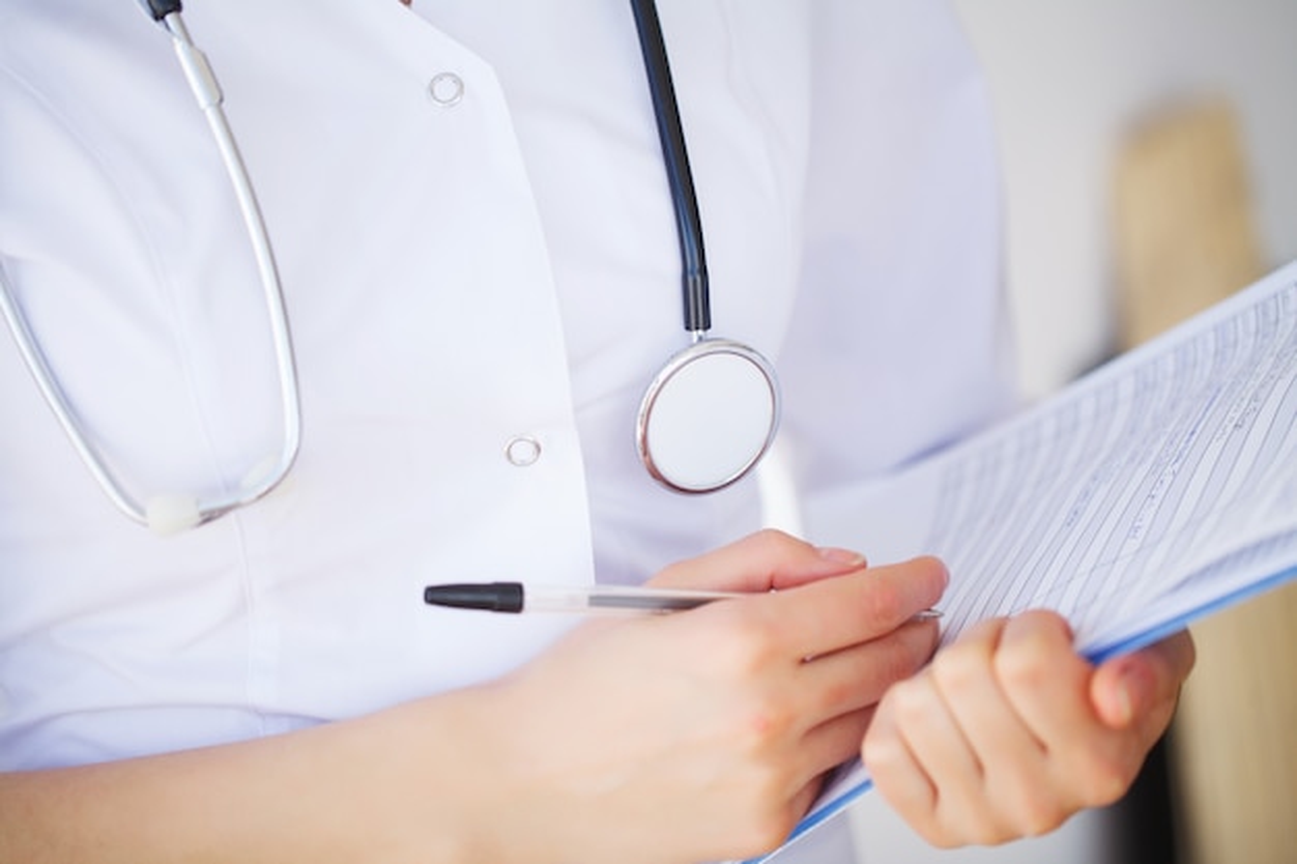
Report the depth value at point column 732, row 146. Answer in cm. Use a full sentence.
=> The depth of point column 732, row 146 is 57.9 cm.
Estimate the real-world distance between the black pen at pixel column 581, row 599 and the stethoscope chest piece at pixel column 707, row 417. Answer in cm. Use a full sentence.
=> The distance from the black pen at pixel column 581, row 599 to the stethoscope chest piece at pixel column 707, row 417 is 10.8 cm.
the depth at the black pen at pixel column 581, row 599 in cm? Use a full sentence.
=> The picture puts the black pen at pixel column 581, row 599 at a depth of 46.5 cm.
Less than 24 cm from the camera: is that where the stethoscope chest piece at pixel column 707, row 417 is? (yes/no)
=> no
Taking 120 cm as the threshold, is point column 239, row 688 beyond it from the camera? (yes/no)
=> no
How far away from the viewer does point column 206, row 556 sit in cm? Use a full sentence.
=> The distance from the camera to point column 206, row 556 comes out to 52.4 cm.
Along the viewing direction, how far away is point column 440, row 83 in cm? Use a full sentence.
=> The distance from the camera to point column 440, row 83 comes out to 52.7 cm.
